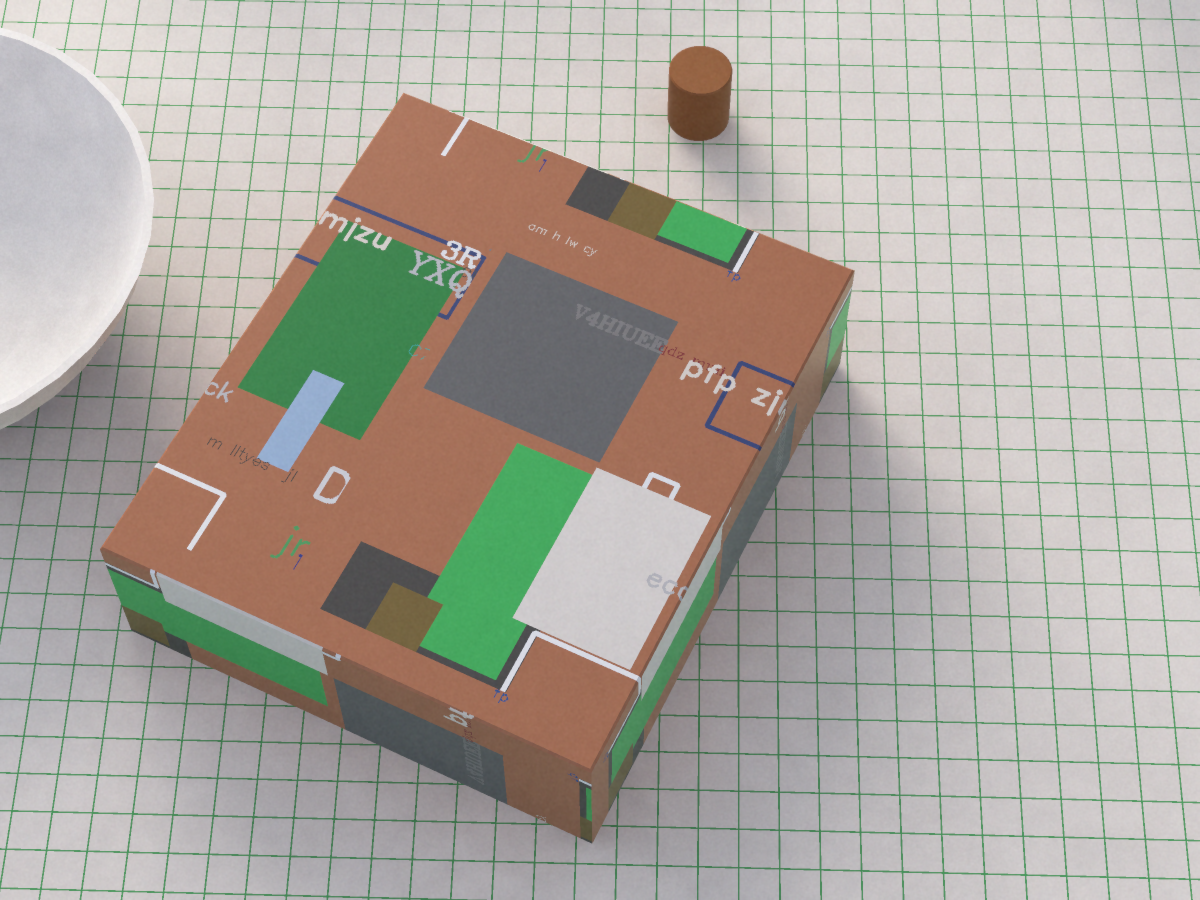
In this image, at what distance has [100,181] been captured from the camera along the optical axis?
854 millimetres

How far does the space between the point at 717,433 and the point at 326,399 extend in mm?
125

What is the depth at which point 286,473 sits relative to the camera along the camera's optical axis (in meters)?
0.761

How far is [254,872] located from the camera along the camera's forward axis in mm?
758

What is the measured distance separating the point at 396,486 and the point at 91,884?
157 millimetres

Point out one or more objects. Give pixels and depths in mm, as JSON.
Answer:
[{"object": "cylinder", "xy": [699, 93], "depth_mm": 876}]

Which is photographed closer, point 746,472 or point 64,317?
point 746,472

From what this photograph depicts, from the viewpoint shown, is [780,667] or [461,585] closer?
[461,585]

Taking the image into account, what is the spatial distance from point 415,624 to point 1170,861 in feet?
0.815

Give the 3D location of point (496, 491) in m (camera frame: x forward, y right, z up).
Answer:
(0.758, -0.032, -0.013)

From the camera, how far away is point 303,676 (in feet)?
2.487

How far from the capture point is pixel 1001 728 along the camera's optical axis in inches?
30.79

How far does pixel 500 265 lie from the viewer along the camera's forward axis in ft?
2.625

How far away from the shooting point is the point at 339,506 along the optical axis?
2.477ft

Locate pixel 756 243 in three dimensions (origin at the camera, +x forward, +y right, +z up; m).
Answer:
(0.804, 0.052, 0.069)

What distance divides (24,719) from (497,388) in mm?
187

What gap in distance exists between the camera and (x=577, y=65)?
0.918m

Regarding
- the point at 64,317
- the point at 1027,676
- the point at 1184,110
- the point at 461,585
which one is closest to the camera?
the point at 461,585
